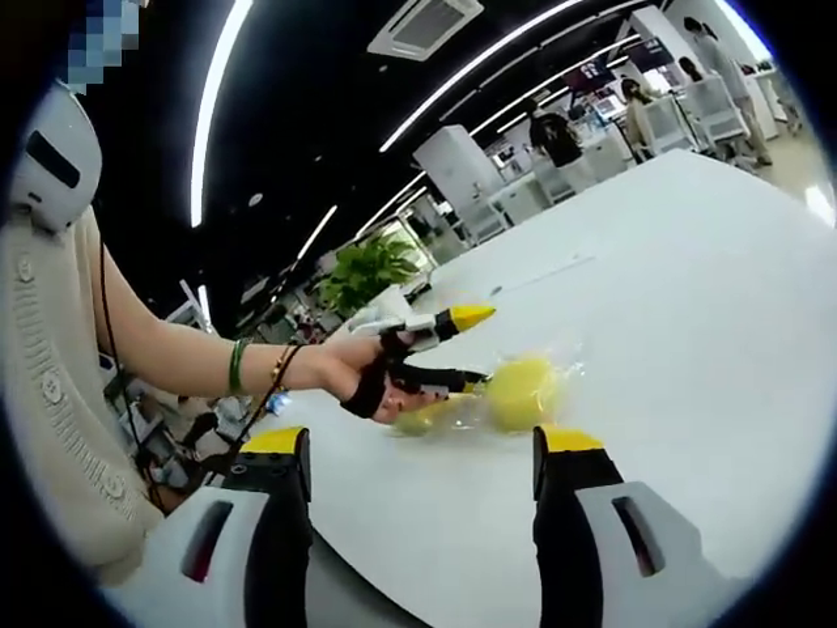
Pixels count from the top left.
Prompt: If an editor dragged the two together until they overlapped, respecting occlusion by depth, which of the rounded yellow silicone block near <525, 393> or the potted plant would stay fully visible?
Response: The rounded yellow silicone block

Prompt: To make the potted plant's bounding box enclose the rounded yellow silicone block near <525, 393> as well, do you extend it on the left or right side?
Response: Right

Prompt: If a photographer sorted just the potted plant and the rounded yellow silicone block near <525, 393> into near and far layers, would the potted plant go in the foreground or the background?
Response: The background

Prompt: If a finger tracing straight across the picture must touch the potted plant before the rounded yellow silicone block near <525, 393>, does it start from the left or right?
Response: Left

